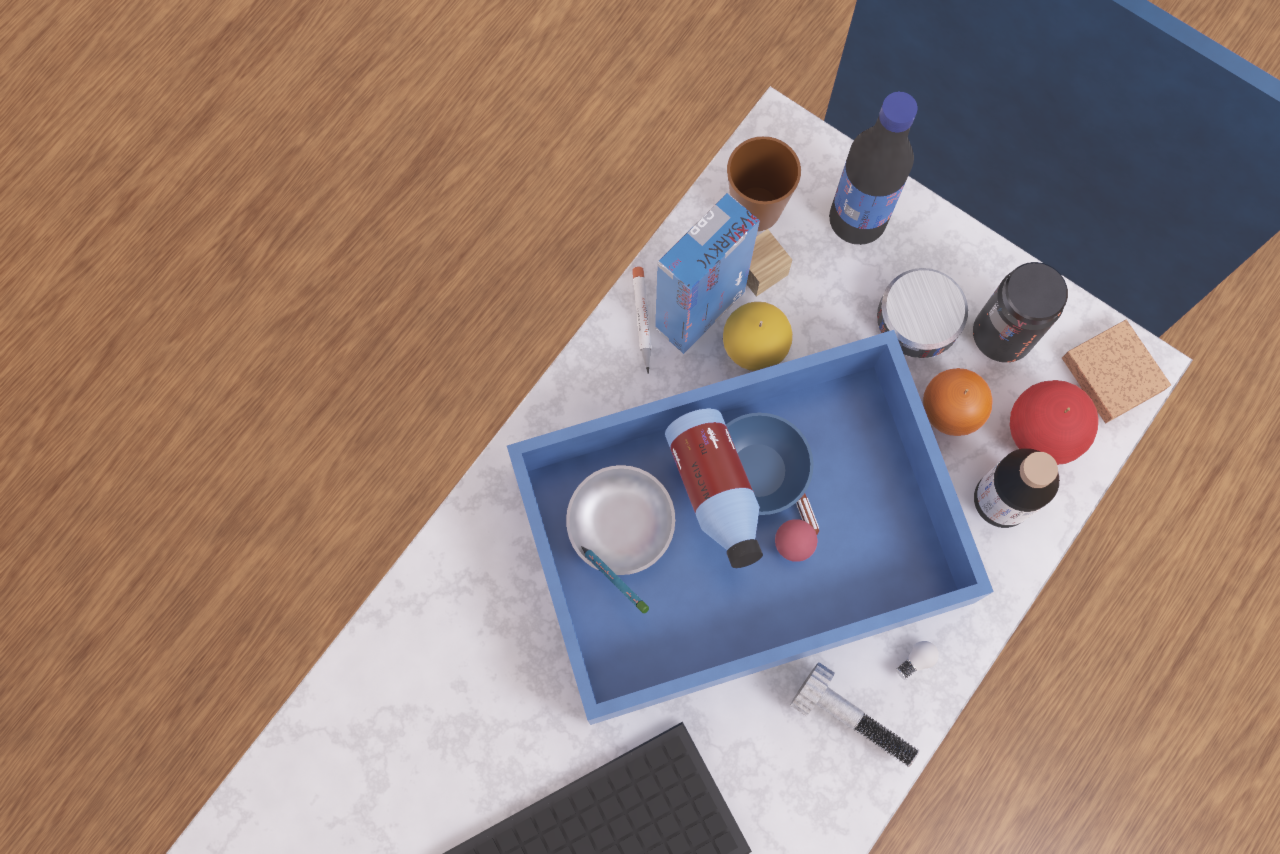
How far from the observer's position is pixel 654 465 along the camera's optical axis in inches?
52.18

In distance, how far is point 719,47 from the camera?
246.9 centimetres

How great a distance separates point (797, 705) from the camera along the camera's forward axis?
1234 millimetres

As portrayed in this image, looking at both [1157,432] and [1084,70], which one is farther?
[1157,432]

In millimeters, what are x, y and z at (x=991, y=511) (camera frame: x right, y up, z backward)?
(331, -79, -1282)

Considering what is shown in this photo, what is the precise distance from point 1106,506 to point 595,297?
0.92 m

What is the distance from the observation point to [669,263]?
3.911 ft

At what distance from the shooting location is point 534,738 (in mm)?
1260

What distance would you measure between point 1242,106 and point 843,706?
705 millimetres

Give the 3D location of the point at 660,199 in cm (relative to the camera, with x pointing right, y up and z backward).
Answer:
(3.6, 39.9, -239.1)

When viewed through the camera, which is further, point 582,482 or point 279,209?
point 279,209

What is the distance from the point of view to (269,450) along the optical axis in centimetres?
227.1

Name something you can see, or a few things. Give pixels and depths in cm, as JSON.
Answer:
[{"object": "pen", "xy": [615, 580], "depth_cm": 123.4}, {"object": "bottle", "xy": [875, 173], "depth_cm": 124.5}]

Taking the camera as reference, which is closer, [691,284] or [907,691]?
[691,284]

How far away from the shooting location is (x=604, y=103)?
244.0 cm

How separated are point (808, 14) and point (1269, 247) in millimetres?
909

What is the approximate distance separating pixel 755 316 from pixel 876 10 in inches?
19.70

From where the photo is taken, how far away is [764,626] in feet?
4.21
